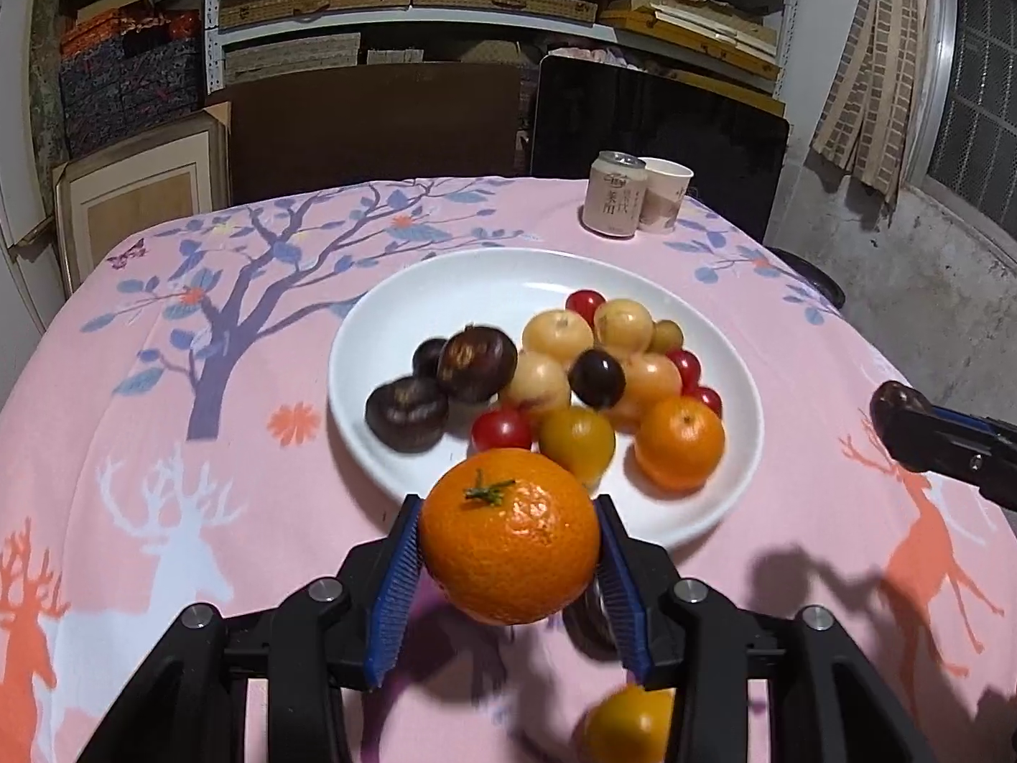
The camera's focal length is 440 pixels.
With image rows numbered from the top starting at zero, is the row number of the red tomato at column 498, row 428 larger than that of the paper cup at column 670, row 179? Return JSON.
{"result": "yes"}
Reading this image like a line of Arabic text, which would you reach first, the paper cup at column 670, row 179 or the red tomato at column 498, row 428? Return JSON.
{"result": "the paper cup"}
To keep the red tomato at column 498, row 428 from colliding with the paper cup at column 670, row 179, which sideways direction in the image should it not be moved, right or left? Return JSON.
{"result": "right"}
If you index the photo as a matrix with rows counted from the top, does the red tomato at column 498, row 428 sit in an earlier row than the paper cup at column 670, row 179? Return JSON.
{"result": "no"}
